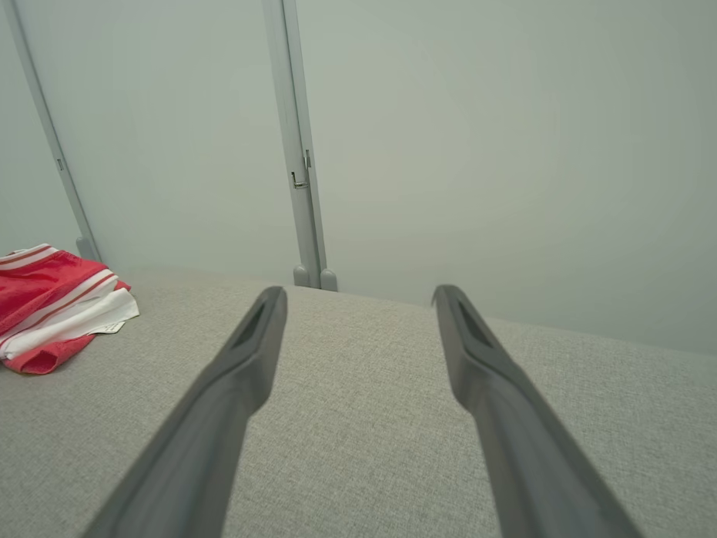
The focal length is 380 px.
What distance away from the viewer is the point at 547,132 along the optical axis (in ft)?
1.644

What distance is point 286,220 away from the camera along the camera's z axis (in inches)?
30.71

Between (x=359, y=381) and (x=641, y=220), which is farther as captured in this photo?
(x=641, y=220)

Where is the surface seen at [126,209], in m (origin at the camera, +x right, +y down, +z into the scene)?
(-0.642, -0.166, 1.033)

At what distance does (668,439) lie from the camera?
21.8 cm

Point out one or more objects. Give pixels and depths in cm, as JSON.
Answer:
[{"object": "garment", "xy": [9, 306], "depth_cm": 35.3}]

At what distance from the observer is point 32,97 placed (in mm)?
994

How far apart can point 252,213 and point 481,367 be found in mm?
794

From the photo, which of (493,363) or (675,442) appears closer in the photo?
(493,363)

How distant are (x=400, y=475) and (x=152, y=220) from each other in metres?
1.004

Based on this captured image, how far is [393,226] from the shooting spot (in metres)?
0.669

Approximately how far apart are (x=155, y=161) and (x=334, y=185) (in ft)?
1.641

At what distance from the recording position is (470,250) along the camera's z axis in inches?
24.26

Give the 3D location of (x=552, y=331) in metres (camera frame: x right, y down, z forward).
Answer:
(0.173, 0.056, 0.342)

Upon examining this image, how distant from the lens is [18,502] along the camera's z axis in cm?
21.6

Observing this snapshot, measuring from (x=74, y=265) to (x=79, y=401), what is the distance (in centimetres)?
17.9

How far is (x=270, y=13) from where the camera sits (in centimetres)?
62.3

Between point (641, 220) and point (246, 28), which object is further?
point (246, 28)
